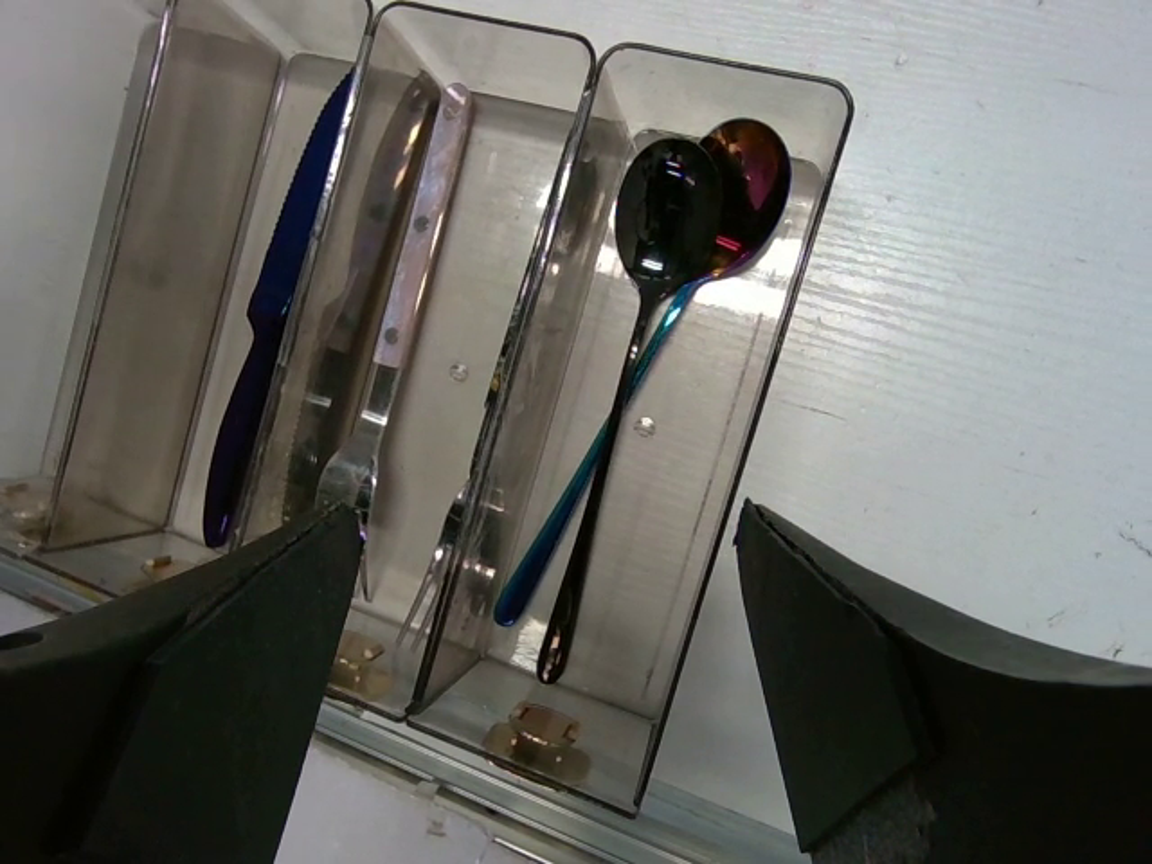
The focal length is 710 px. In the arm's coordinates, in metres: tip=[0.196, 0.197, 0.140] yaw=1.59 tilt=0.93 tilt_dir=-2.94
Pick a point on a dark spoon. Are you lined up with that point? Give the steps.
Dark spoon: pixel (670, 189)
Spot straight below the gripper: (638, 491)
Error right in the picture ≈ 0.016 m
Error up in the picture ≈ 0.105 m
Picture right, in the arm's axes = (cos(yaw), sin(yaw)) = (cos(1.59), sin(1.59)) = (-0.019, 1.000)
Picture up, in the arm's axes = (-sin(yaw), cos(yaw)) = (-1.000, -0.019)
Move = error right × picture right + error up × picture up = 0.016 × (-0.019, 1.000) + 0.105 × (-1.000, -0.019) = (-0.105, 0.014) m
Goal = tip + move = (0.196, 0.197) + (-0.105, 0.014) = (0.091, 0.211) m
Distance to move = √((-0.105)² + 0.014²) = 0.106 m
Lined up (within 0.02 m)? 0.106 ≥ 0.02, so no
